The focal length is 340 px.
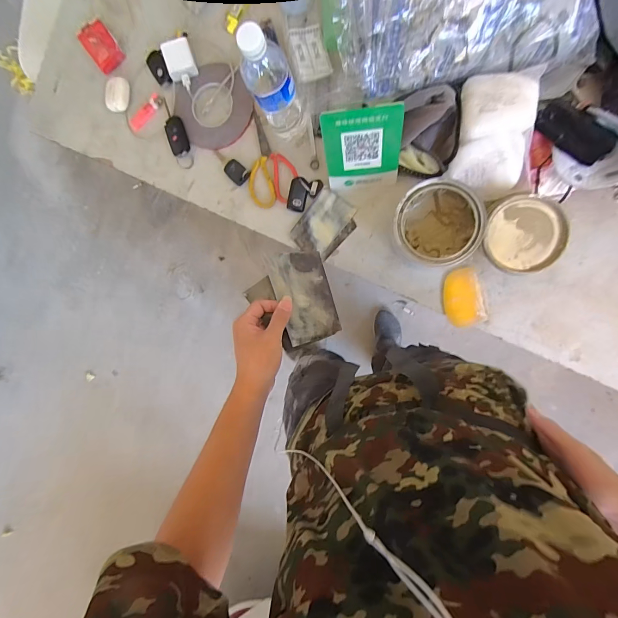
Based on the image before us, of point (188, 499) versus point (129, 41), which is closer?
point (188, 499)

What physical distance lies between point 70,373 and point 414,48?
163.9 centimetres

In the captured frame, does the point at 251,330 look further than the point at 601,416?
No

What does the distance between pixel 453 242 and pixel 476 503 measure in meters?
0.41

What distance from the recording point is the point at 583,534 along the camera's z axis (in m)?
0.23

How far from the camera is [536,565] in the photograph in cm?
19.5

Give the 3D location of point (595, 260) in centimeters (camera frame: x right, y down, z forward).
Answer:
(45.9, -7.7, 53.9)

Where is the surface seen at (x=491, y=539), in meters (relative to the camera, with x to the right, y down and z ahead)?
(0.120, 0.151, 0.221)

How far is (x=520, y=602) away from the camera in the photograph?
187 mm

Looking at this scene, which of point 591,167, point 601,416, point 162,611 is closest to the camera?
point 162,611

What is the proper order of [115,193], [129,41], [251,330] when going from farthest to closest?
[115,193] → [129,41] → [251,330]

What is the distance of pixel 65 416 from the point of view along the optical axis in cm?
147.5

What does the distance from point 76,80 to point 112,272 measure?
2.831 feet

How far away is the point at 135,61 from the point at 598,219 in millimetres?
867

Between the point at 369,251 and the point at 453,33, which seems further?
the point at 369,251

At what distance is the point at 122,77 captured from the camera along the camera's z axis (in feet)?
2.10

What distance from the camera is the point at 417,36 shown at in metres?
0.46

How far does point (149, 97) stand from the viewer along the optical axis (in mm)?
641

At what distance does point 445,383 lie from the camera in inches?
19.58

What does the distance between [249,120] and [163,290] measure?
0.96 metres

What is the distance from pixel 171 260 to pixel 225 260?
231mm

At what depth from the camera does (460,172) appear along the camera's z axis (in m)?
0.55

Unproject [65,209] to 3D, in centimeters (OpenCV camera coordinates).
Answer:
(-104.5, -42.9, 144.9)
